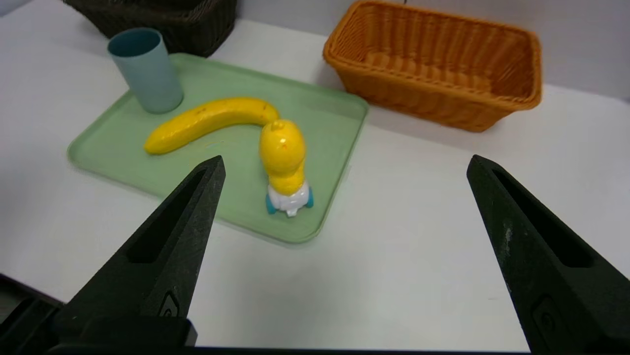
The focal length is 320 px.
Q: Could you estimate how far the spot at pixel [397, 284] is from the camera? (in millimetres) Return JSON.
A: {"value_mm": 349}
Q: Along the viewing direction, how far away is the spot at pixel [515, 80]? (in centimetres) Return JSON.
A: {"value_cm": 47.0}
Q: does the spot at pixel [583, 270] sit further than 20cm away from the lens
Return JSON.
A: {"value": false}
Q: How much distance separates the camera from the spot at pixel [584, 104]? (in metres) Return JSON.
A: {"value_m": 0.523}
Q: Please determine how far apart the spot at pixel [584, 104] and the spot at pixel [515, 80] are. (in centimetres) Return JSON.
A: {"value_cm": 15.9}
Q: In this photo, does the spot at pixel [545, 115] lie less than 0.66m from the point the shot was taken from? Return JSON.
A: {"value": true}
